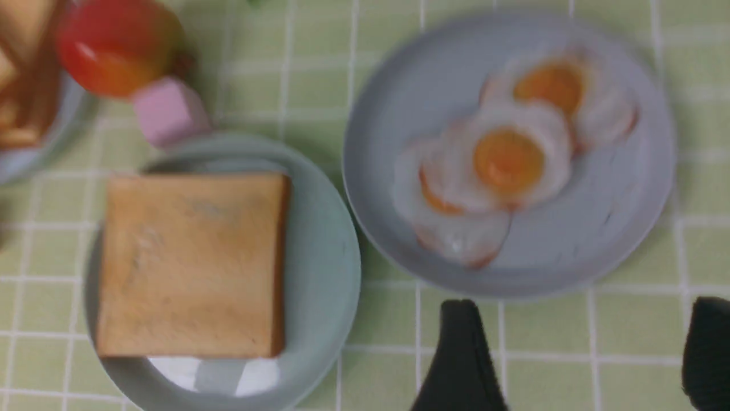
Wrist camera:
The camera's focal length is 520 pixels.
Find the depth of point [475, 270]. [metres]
0.300 metres.

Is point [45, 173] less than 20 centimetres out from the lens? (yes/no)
No.

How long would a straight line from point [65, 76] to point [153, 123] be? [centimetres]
11.8 centimetres.

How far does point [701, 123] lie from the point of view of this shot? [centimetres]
29.7 centimetres.

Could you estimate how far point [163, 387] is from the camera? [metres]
0.331 metres.

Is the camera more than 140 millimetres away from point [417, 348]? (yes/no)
Yes.

